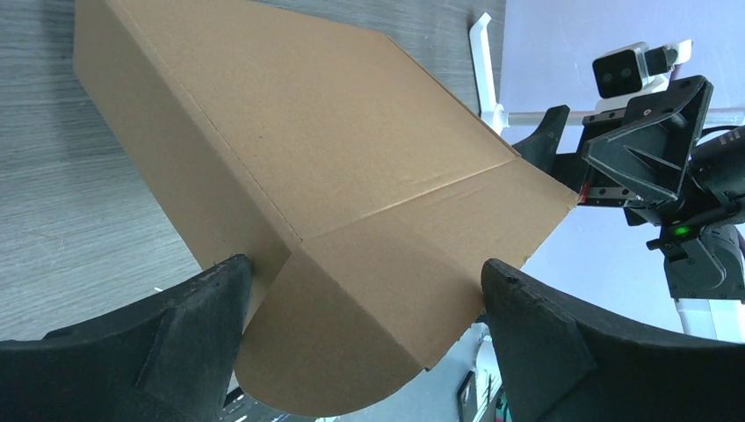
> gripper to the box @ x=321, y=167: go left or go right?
left
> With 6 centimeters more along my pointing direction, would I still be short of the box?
No.
